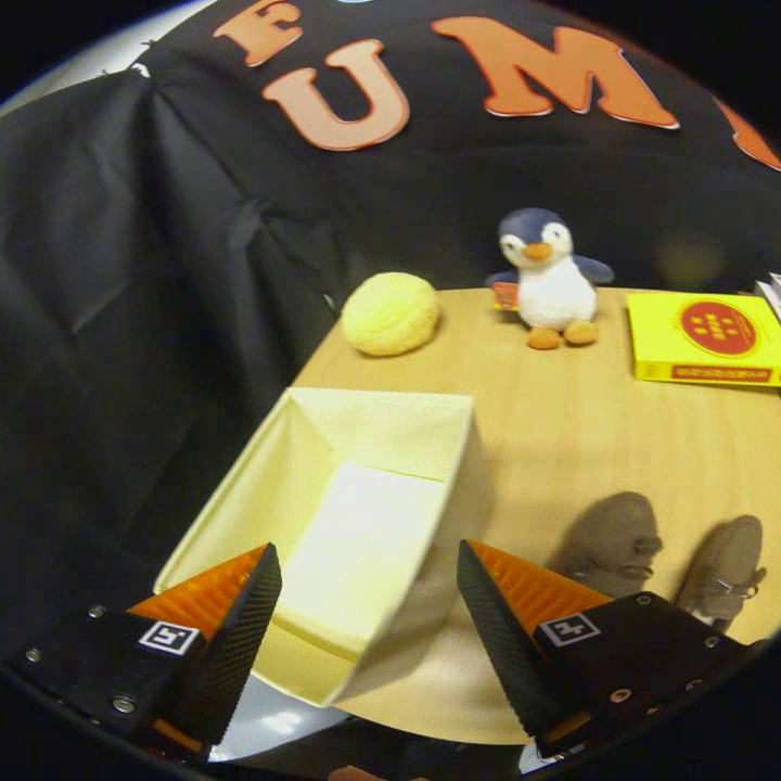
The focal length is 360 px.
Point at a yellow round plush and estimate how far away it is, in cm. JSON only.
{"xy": [391, 314], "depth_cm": 52.5}
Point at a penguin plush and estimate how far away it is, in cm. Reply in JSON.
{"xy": [551, 280], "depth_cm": 41.7}
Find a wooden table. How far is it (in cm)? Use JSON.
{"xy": [638, 455], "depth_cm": 31.1}
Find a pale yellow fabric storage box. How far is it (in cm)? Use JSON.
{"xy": [421, 430], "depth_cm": 30.2}
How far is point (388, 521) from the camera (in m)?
0.37
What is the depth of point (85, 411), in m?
0.58
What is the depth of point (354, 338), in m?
0.56
